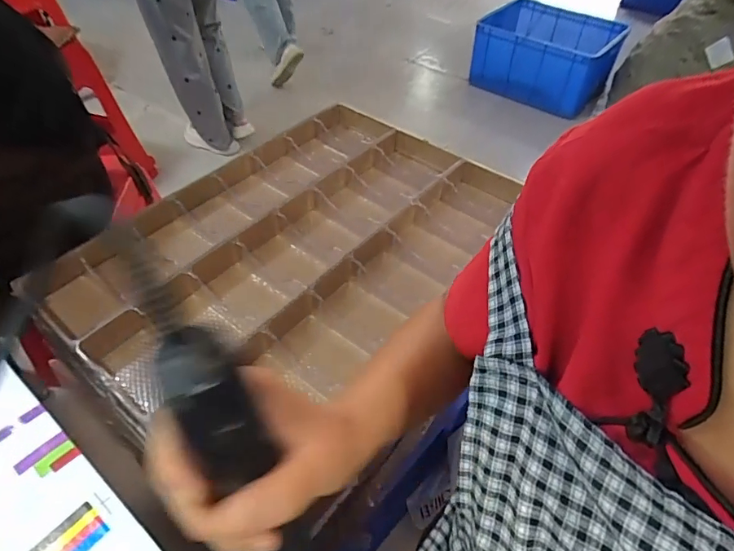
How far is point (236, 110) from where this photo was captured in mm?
2037

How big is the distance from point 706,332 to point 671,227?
0.045 metres

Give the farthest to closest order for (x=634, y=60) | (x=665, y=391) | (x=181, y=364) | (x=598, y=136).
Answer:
(x=634, y=60) > (x=598, y=136) > (x=665, y=391) > (x=181, y=364)

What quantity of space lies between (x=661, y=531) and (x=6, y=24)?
2.958ft

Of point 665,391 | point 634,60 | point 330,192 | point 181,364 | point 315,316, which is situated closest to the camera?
point 181,364

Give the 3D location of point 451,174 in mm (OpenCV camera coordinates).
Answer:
(147, -176, 824)

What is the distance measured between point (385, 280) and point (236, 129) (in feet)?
5.273

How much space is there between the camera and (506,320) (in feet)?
0.968

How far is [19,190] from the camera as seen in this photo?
30.41 inches

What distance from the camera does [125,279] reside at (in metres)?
0.672

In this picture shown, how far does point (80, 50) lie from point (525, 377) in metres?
1.665

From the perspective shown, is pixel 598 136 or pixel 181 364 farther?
pixel 598 136

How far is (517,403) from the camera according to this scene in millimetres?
272

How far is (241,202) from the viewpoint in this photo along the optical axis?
2.669 feet

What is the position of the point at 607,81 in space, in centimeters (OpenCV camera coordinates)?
(117.9, -95.4, 232.7)

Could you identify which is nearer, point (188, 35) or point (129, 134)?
point (188, 35)

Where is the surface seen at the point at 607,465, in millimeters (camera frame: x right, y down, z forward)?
(111, 88, 220)

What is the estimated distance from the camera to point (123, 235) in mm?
678

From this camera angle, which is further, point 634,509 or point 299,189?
point 299,189

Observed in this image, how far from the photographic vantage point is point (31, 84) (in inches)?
27.88

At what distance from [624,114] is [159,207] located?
681 millimetres

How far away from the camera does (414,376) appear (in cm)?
38.7

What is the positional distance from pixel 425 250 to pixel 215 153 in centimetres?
162.4
